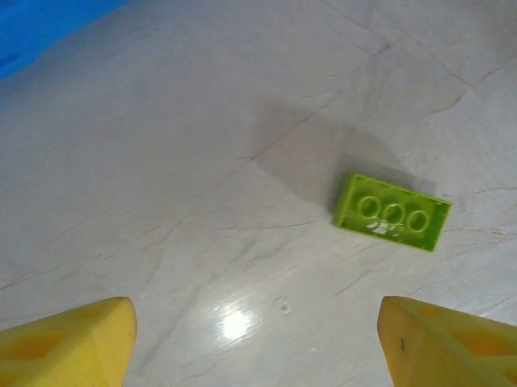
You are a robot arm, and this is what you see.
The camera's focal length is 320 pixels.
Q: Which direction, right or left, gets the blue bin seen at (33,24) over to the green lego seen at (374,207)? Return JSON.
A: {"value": "right"}
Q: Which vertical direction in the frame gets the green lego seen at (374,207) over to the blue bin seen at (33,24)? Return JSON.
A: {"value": "up"}
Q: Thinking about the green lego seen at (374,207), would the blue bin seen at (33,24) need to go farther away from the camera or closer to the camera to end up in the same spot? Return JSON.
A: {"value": "farther"}
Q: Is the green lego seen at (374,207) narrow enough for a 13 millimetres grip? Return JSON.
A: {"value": false}
